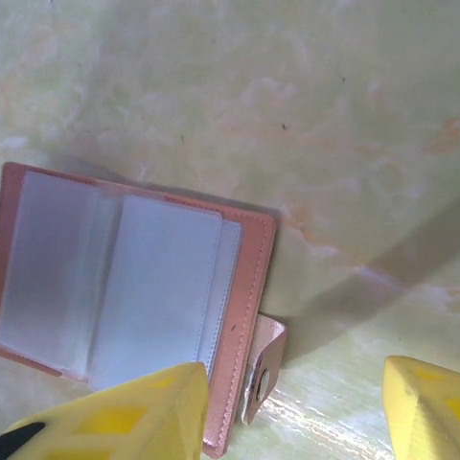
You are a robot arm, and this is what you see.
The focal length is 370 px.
How far in front of the end effector tip, along its axis, is the card holder at 119,283? [centimeters] A rough figure will do.
Answer:
8 centimetres.
Need the left-right offset of the card holder at 119,283 wrt the fingertips. [centimeters] A rough figure will do.
Answer:
Left 8 centimetres.
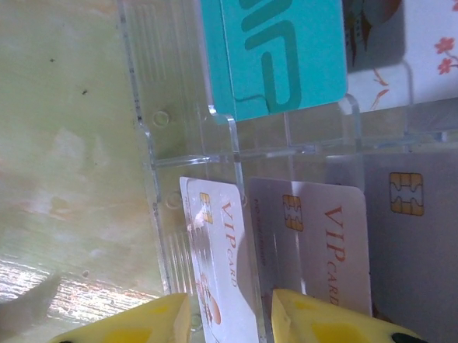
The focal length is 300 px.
How far in front of the end effector tip, along its axis, is the white credit card at 211,203? [centimeters] A rough figure will do.
Answer:
3 centimetres.
Need the left-right offset of the white VIP card at 419,193 wrt the fingertips. [centimeters] A rough figure will do.
Answer:
Right 5 centimetres.
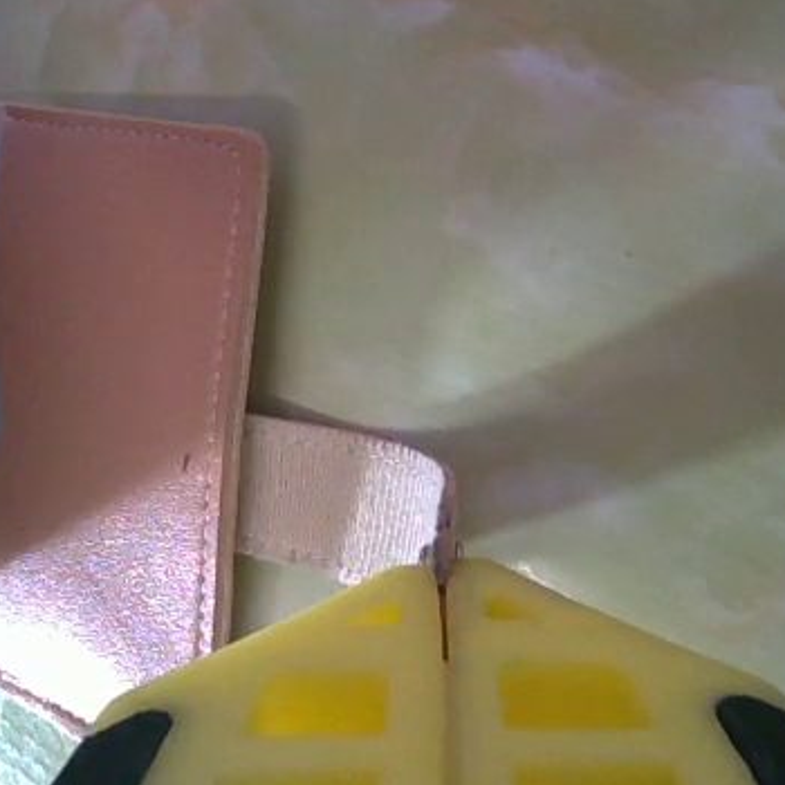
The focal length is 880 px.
How far in front of the end effector tip, along its axis, is the pale strap? [centimeters] A rough figure will do.
Answer:
3 centimetres.
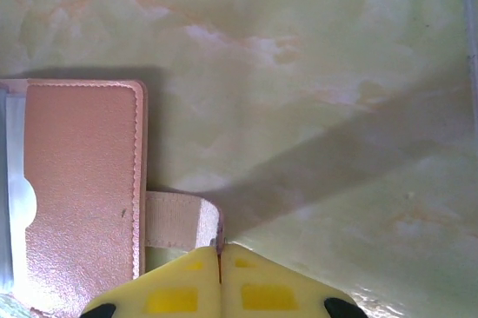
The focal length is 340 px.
How far in front of the end effector tip, along its axis, is the card holder at 66,203? [centimeters] A rough figure will do.
Answer:
4 centimetres.
